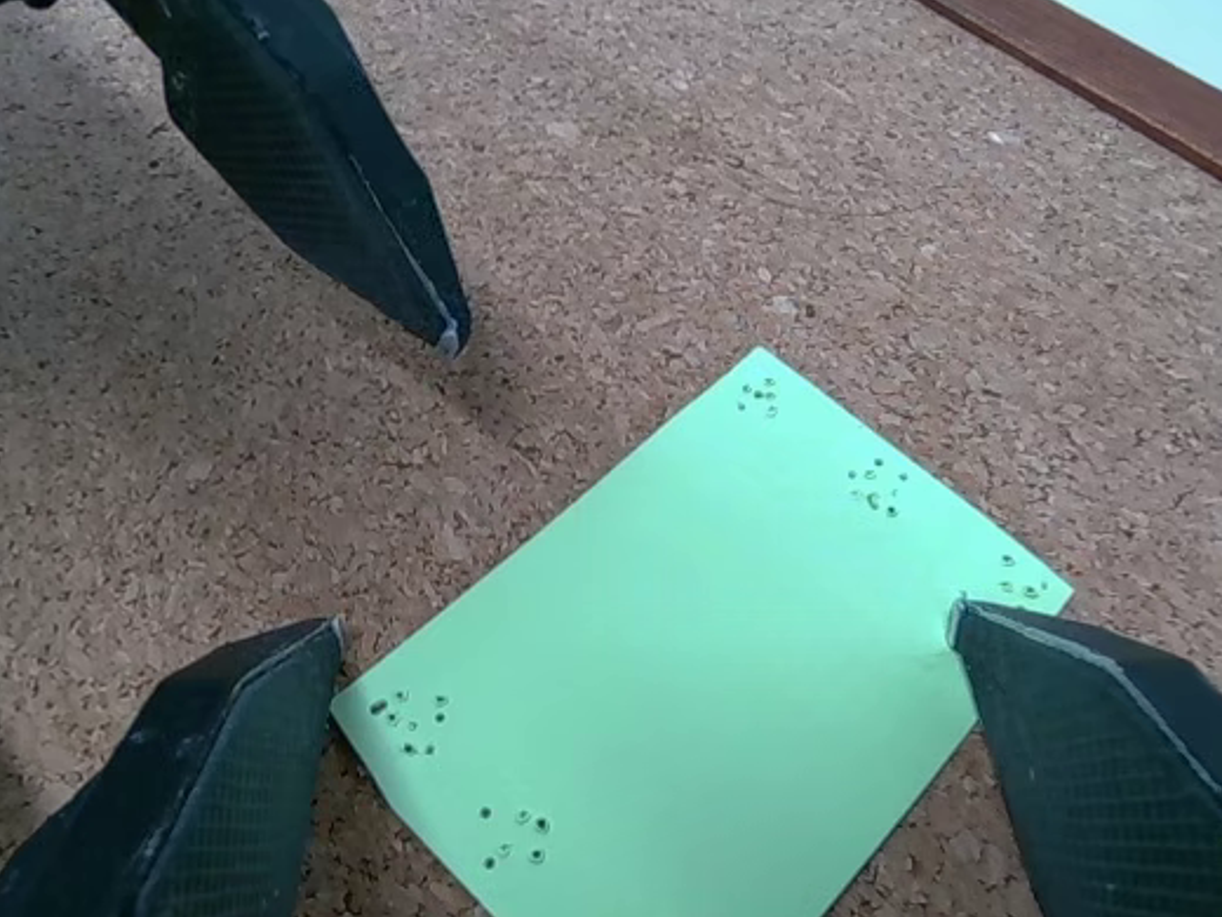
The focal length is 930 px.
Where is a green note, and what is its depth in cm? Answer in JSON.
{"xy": [659, 734], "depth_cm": 10.0}
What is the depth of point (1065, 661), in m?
0.080
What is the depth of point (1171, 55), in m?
0.185
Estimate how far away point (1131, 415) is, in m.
0.123
